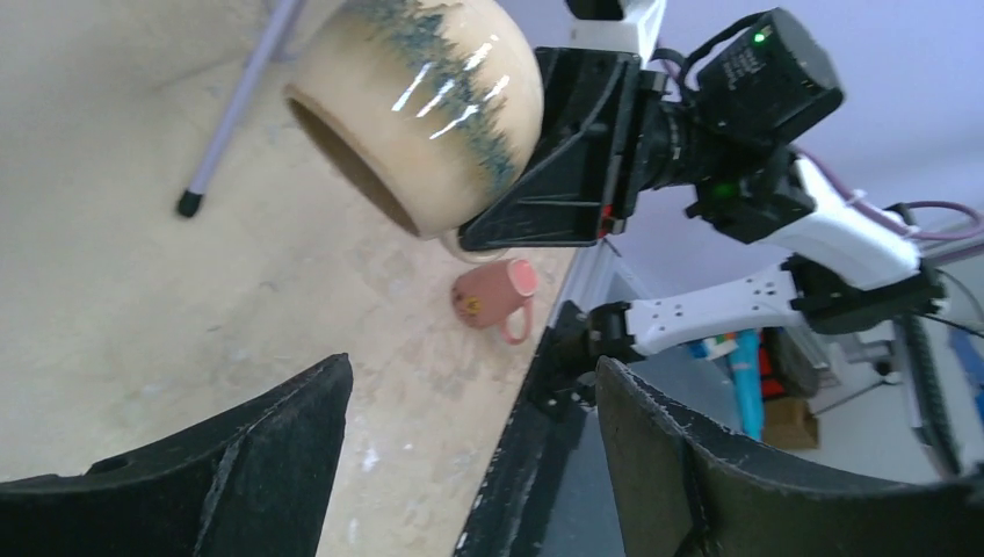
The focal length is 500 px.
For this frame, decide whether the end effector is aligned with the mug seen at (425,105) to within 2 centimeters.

Nope

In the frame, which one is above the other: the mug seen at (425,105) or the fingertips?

In the frame, the mug seen at (425,105) is above the fingertips.

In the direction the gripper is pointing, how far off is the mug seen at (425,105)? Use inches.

3.4 inches more.

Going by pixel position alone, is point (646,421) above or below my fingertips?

In the camera image, point (646,421) is below the fingertips.

